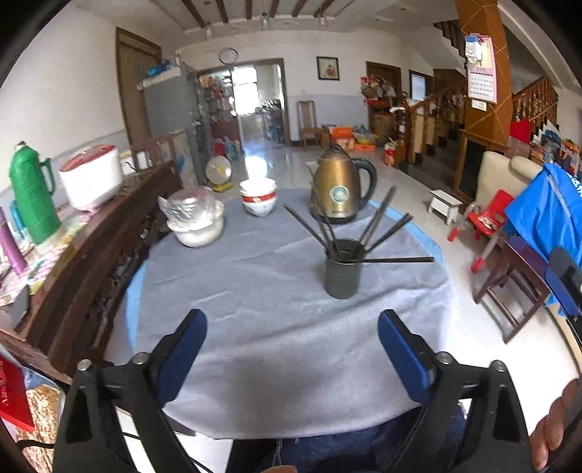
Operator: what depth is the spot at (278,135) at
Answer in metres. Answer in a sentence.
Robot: The range from the camera to the spot at (278,135) is 4.5 m.
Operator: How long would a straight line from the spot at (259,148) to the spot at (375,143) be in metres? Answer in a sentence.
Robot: The 3D distance between the spot at (259,148) and the spot at (375,143) comes to 2.5 m.
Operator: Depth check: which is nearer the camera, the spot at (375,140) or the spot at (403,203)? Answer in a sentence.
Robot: Of the spot at (403,203) and the spot at (375,140), the one nearer the lens is the spot at (403,203).
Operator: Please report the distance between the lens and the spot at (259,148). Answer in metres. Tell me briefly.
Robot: The spot at (259,148) sits 4.6 m from the camera.
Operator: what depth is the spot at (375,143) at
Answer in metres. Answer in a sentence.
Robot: The distance from the camera to the spot at (375,143) is 4.1 m.
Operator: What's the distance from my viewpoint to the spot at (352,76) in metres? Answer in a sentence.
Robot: From the lens, the spot at (352,76) is about 3.6 m away.
